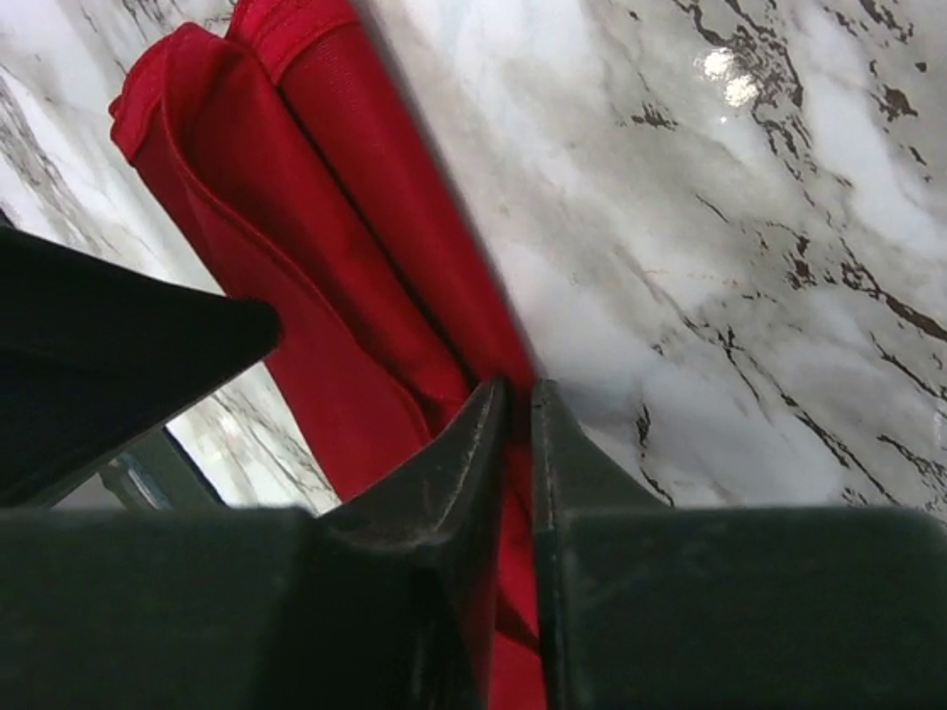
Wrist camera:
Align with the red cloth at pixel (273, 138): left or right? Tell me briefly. Left, judging by the image.
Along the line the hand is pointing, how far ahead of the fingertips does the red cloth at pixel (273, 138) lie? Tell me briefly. 3.8 cm along the approach axis.
